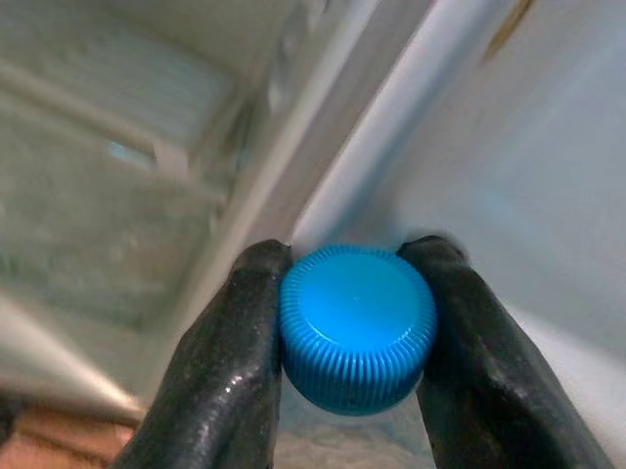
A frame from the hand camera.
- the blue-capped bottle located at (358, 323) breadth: 2.7 cm
